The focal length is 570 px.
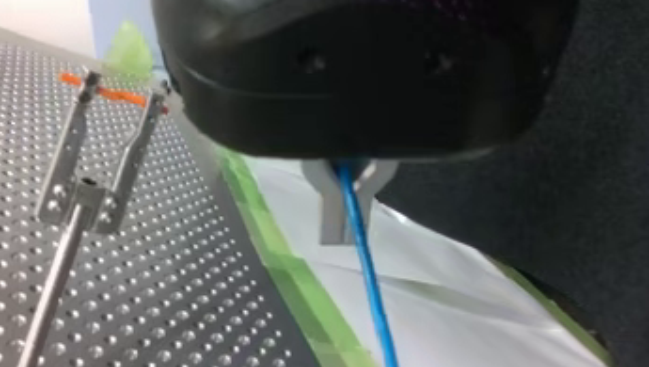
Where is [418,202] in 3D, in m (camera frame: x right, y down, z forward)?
(0.145, 0.029, 0.885)

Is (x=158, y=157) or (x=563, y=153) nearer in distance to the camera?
(x=158, y=157)

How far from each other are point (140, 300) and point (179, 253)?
0.077 meters

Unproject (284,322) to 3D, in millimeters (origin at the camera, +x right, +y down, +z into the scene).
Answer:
(-30, 104, 424)

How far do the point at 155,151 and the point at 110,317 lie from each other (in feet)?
0.961

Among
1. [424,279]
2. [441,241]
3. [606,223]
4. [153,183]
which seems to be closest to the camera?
[153,183]

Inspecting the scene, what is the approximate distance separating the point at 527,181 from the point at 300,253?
399mm

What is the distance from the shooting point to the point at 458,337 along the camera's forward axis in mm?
551

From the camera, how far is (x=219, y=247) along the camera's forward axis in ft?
1.578

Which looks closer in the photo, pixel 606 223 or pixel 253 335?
pixel 253 335

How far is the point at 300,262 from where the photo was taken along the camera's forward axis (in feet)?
1.727

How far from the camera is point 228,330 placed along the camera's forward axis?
387 millimetres

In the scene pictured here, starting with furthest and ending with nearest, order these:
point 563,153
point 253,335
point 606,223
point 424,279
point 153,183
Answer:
point 563,153
point 606,223
point 424,279
point 153,183
point 253,335

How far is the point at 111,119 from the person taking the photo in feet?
2.089

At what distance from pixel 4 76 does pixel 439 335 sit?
524mm

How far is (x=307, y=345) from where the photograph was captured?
16.15 inches

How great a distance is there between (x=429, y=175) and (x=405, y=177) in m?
0.040

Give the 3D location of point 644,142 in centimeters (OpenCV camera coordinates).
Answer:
(36.7, -4.7, 67.7)

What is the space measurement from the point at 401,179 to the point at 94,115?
46.7cm

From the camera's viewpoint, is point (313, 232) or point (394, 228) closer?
point (313, 232)

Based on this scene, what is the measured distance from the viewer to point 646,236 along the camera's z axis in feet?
2.116

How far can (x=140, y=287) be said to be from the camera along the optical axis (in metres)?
0.383

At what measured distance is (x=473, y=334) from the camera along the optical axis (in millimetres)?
578
